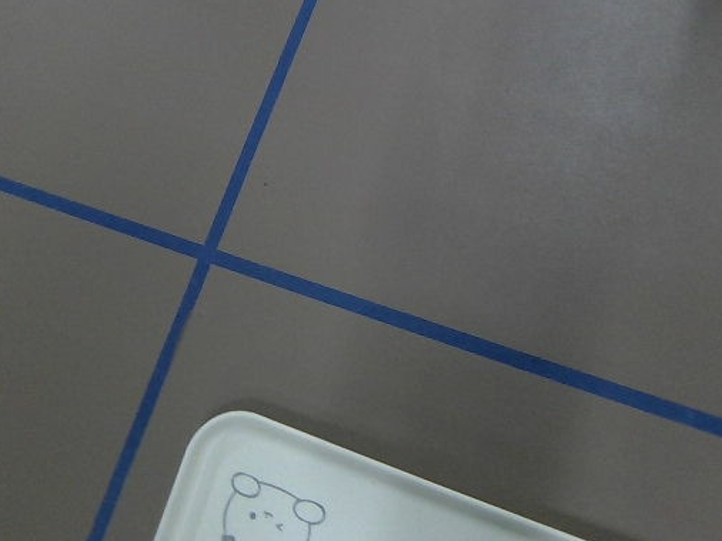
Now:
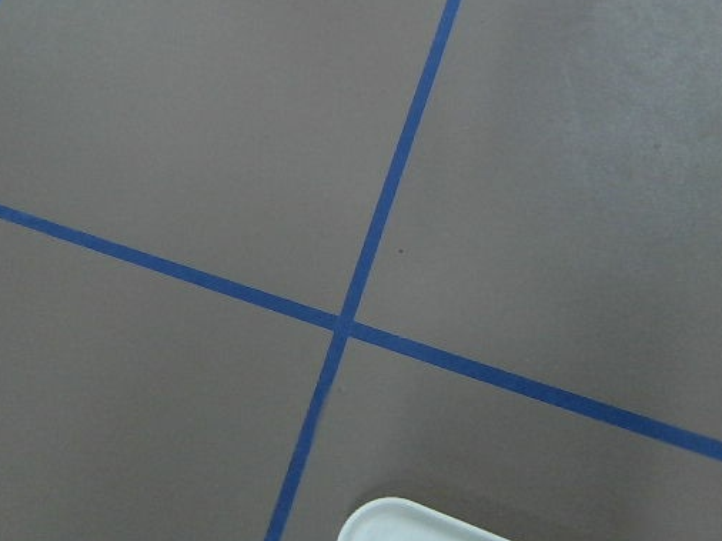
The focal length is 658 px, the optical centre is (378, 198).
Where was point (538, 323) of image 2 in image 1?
[388, 252]
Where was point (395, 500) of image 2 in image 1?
[246, 414]
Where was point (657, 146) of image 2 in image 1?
[506, 92]
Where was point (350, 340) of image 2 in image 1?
[212, 267]
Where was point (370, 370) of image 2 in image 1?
[230, 295]
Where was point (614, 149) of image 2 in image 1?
[468, 94]
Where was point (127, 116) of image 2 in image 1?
[9, 49]
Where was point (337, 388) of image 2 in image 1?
[198, 312]
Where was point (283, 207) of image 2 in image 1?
[157, 141]
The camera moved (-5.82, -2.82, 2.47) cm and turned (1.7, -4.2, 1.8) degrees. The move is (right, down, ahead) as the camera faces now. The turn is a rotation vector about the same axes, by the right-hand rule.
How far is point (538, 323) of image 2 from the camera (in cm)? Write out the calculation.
In image 1: (388, 252)
Lens distortion: small
Corrected for the turn = (388, 252) rotated by (-1.7, 4.2, -1.8) degrees = (438, 271)
Disparity in x = 438 - 538 = -100 px
Pixels from centre = 438 - 378 = 60 px
Depth = (focal length * move right - pixels from centre * move ahead) / disparity = (658 * (-5.82) - 60 * 2.47) / (-100) = (-3829.56 - 148.2) / (-100) = -3977.76 / (-100) = 39.8 cm
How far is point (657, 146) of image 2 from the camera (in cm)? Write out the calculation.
In image 1: (506, 92)
Lens distortion: small
Corrected for the turn = (506, 92) rotated by (-1.7, 4.2, -1.8) degrees = (553, 106)
Disparity in x = 553 - 657 = -104 px
Pixels from centre = 553 - 378 = 175 px
Depth = (focal length * move right - pixels from centre * move ahead) / disparity = (658 * (-5.82) - 175 * 2.47) / (-104) = (-3829.56 - 432.25) / (-104) = -4261.81 / (-104) = 41.0 cm
